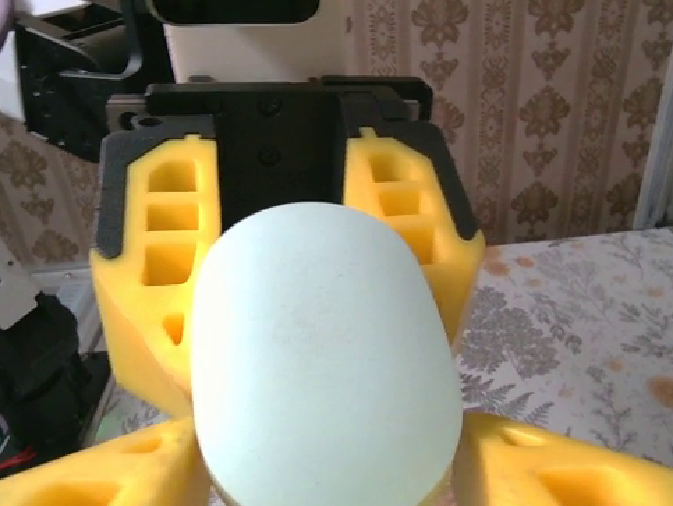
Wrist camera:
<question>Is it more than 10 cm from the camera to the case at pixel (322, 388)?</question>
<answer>No</answer>
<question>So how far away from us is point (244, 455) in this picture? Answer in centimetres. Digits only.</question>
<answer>7.2</answer>
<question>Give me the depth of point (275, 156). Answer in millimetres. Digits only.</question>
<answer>159</answer>
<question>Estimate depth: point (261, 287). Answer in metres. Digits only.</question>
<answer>0.086</answer>
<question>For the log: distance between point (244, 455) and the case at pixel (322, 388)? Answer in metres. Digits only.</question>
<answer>0.013</answer>
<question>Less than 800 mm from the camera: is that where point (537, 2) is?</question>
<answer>Yes</answer>
